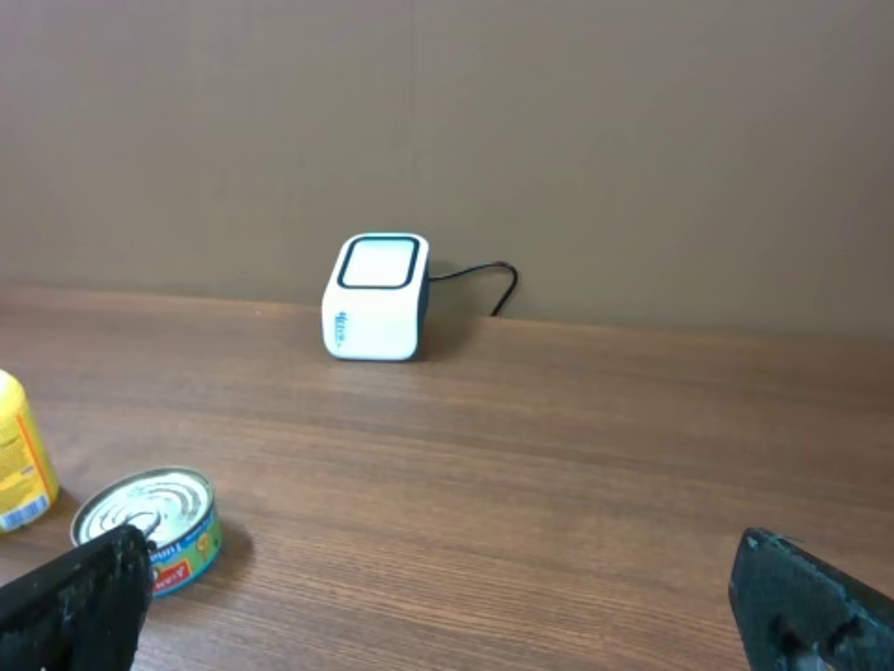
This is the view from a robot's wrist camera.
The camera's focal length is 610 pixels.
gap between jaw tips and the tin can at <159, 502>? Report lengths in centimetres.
29.9 centimeters.

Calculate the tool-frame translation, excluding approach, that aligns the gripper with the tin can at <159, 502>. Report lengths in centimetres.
Left: 16.1 centimeters; down: 15.7 centimeters.

